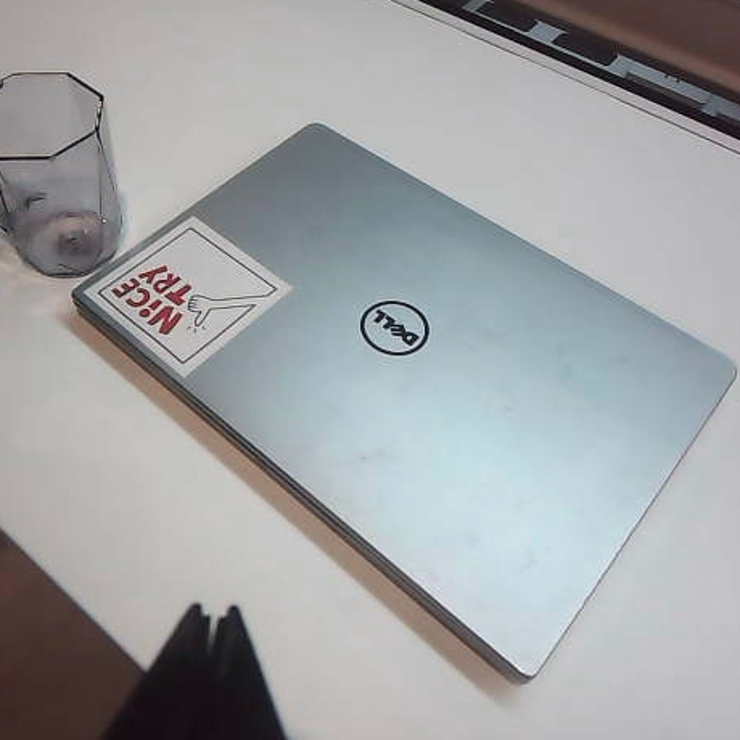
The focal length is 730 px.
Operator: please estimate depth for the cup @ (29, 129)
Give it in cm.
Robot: approx. 45 cm
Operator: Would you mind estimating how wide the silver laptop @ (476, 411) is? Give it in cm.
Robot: approx. 32 cm
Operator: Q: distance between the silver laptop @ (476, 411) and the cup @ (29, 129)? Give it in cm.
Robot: approx. 31 cm
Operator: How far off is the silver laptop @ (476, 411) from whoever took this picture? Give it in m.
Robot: approx. 0.40 m
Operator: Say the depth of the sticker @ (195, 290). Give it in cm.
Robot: approx. 44 cm
